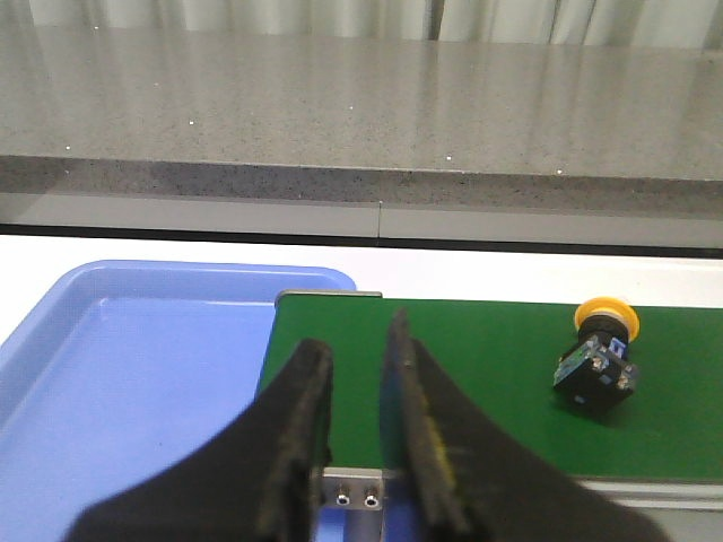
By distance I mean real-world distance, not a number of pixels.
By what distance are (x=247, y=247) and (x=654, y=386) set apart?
0.413m

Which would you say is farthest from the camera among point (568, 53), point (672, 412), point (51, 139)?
point (568, 53)

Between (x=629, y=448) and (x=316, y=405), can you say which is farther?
(x=629, y=448)

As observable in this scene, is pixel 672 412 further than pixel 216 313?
No

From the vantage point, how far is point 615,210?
1.876 feet

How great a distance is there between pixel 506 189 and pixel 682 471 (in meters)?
0.326

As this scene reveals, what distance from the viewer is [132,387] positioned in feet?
1.405

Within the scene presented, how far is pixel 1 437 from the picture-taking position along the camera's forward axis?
385 mm

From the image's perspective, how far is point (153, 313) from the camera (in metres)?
0.508

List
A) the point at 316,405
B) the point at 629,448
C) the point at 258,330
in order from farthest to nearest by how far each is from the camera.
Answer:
1. the point at 258,330
2. the point at 629,448
3. the point at 316,405

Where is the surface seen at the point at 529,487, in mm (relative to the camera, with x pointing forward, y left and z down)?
(65, -19, 28)

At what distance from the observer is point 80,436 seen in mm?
388

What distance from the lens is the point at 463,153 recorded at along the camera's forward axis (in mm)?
604

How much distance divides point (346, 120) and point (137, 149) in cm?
24.5

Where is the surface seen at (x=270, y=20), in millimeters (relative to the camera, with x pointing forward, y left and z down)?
(1080, 178, -436)

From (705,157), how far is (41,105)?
0.790 metres

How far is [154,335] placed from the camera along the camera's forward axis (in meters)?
0.482

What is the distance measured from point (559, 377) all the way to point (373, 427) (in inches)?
4.59

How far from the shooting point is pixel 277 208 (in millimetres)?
600

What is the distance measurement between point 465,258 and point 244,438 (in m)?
0.542

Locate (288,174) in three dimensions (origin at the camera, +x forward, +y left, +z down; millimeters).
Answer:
(570, 76, -74)

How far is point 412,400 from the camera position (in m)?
0.088

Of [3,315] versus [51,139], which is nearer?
[3,315]
